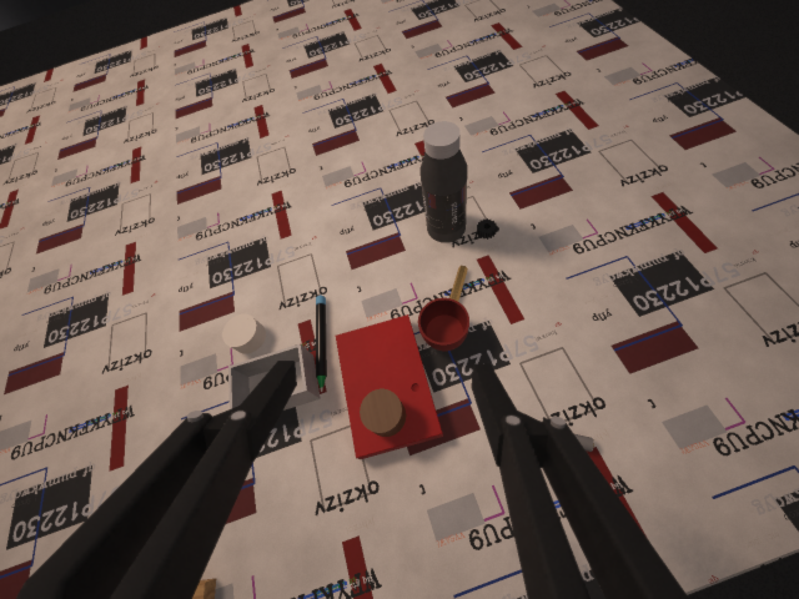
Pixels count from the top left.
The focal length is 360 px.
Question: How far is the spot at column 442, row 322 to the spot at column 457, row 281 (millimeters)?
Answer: 47

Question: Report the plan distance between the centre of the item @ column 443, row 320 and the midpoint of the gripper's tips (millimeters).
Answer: 87

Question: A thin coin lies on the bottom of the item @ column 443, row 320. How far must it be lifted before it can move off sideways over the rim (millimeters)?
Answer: 26

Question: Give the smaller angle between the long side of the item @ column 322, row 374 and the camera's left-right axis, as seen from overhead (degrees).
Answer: 84

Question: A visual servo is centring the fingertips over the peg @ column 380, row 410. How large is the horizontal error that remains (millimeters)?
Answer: 25

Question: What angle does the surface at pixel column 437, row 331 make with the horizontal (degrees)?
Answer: 0

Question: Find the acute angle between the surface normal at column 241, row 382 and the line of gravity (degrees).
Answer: 90

